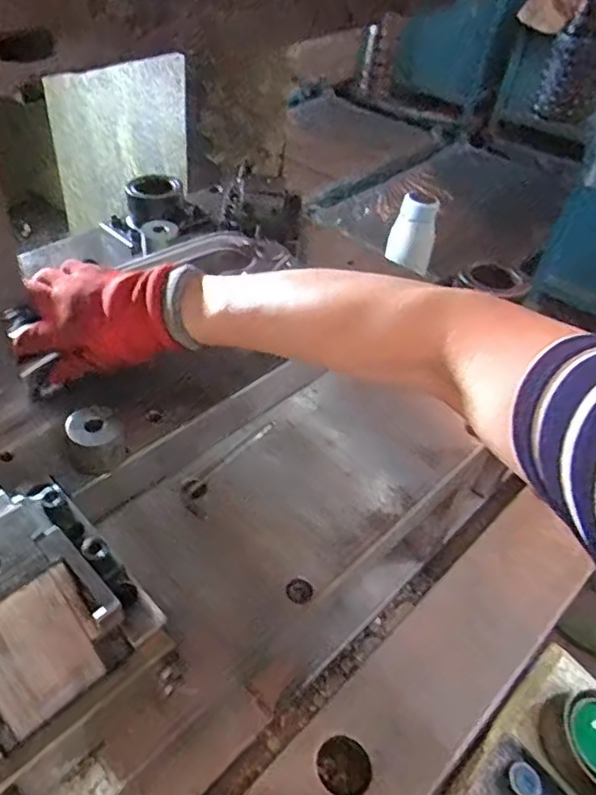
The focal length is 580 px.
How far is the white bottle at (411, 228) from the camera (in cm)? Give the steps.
Edges: (424, 195), (404, 268)
True size ≈ 12.1 cm
Size in the image = √((424 - 404)² + (268 - 195)²) = 76 px
Depth = focal length × true size / size in the image = 580 × 12.1 / 76 = 92.3 cm
